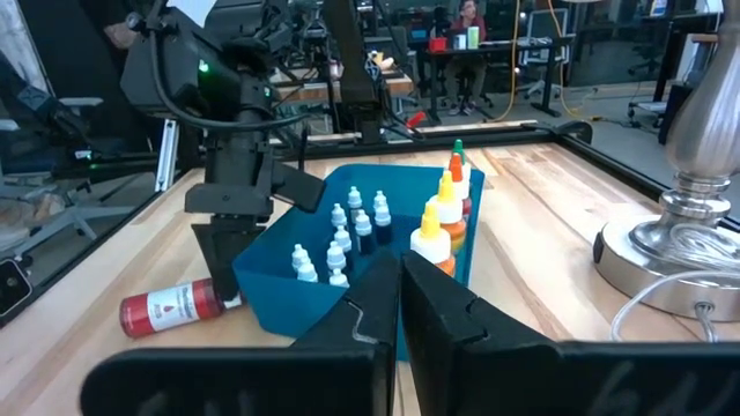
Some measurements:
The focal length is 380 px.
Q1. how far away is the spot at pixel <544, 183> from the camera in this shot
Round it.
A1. About 56 cm.

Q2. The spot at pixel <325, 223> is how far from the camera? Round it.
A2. Looks like 42 cm.

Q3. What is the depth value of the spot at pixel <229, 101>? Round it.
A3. About 31 cm from the camera.

